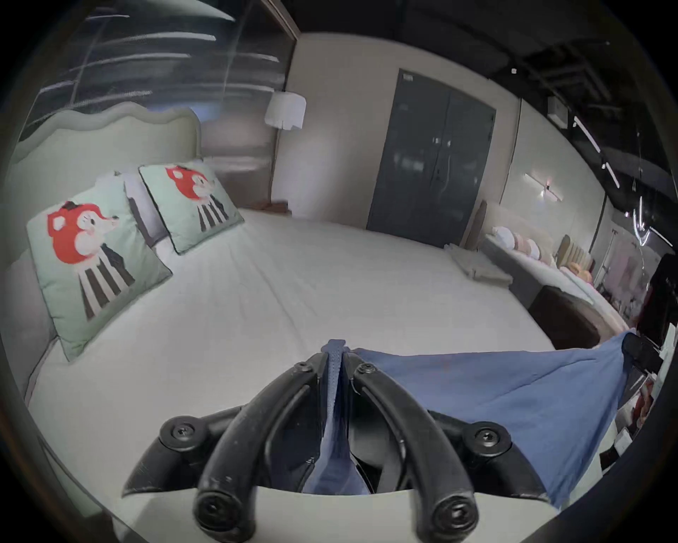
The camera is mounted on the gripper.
The camera sees the spot at 424,147 at a depth of 2.1 m.
Of the two, the spot at 285,351 and the spot at 352,149, the farther is the spot at 352,149.
As far as I can tell, the spot at 210,281 is 0.5 m from the camera.
The spot at 268,267 sits 0.6 m from the camera.
The z-distance from the camera to the spot at 346,214 is 2.6 m.
As far as I can tell, the spot at 316,215 is 2.6 m from the camera.
